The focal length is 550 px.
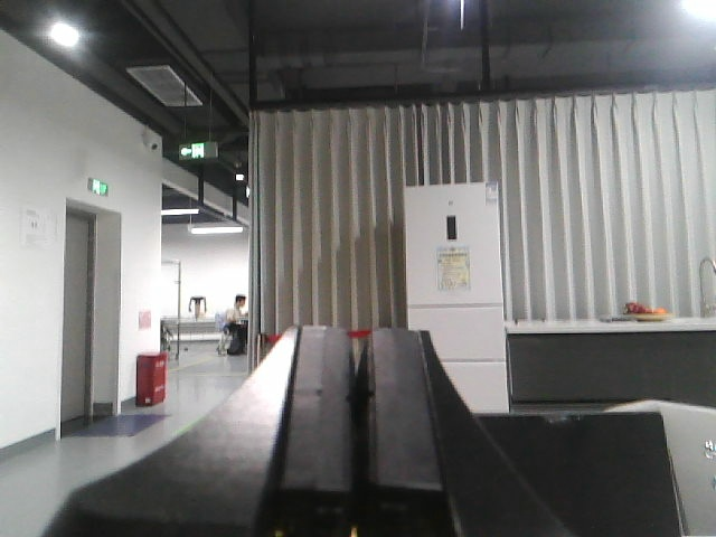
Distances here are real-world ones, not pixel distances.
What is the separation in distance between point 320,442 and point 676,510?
951mm

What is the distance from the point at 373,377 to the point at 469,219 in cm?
346.1

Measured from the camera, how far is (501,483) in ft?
0.238

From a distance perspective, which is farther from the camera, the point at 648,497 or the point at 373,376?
the point at 648,497

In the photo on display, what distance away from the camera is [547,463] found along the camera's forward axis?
2.757 ft

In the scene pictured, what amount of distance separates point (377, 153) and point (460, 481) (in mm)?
4409

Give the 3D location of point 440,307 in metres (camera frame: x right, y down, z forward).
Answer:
(0.514, 0.402, 3.466)

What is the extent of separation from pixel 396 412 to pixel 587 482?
0.885 metres

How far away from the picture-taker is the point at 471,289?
3449 millimetres

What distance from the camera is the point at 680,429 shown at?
3.733 ft

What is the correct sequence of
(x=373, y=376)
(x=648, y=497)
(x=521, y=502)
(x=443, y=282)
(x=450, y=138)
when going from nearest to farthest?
1. (x=521, y=502)
2. (x=373, y=376)
3. (x=648, y=497)
4. (x=443, y=282)
5. (x=450, y=138)

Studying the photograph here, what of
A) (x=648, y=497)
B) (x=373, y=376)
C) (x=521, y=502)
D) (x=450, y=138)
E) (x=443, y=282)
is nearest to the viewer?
(x=521, y=502)

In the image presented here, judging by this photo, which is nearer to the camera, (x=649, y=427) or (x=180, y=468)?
(x=180, y=468)

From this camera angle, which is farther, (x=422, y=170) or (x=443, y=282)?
(x=422, y=170)

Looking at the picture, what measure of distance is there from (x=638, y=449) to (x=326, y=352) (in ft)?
2.967

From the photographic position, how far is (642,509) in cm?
81.8

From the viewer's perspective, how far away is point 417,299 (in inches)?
137.51

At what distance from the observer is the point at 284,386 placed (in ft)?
0.288

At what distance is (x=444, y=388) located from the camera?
91mm

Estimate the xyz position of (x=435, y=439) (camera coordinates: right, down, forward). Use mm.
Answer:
(11, 28, 80)

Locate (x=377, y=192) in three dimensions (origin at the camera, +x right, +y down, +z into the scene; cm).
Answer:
(14.9, -40.5, 438.5)

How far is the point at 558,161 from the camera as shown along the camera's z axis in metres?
4.240
